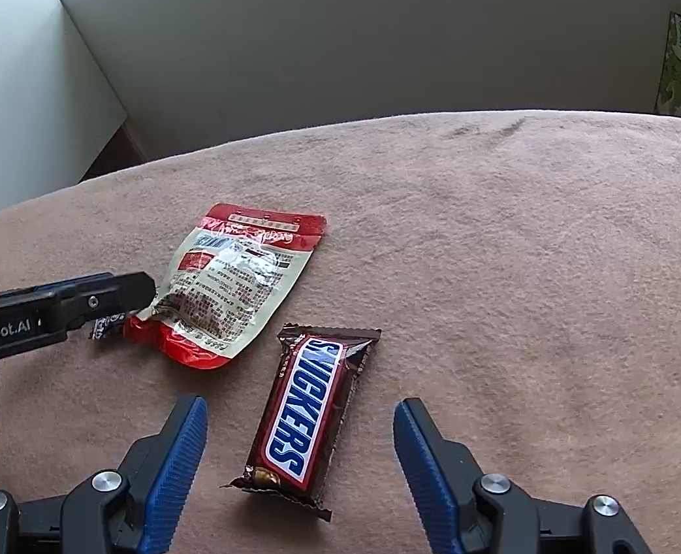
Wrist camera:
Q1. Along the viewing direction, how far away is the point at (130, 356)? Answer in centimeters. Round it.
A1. 18 cm

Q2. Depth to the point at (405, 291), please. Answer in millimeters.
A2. 177 mm

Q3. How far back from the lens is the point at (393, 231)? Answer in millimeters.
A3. 199 mm

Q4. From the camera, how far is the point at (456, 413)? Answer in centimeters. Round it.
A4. 14 cm

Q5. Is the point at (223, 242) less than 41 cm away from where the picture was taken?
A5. yes

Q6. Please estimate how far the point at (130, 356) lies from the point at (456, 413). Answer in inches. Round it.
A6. 6 in

